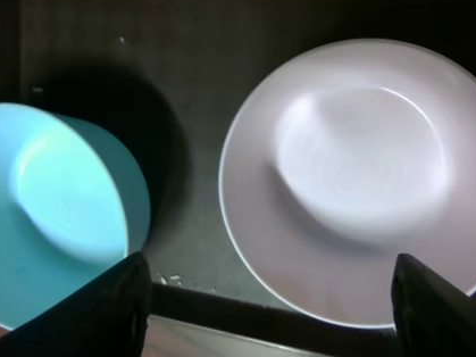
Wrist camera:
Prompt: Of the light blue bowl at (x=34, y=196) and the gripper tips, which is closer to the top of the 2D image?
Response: the light blue bowl at (x=34, y=196)

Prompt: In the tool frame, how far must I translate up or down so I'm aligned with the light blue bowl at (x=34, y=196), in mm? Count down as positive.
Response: 50

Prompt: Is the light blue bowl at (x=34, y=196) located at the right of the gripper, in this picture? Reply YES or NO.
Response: NO

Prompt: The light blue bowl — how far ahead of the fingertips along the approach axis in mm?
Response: 125

